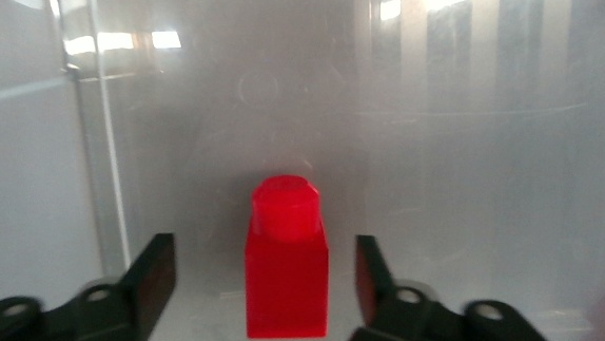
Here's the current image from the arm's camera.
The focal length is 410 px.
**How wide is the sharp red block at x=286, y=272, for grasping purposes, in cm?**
3.1

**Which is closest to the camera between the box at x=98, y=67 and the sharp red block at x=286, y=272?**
sharp red block

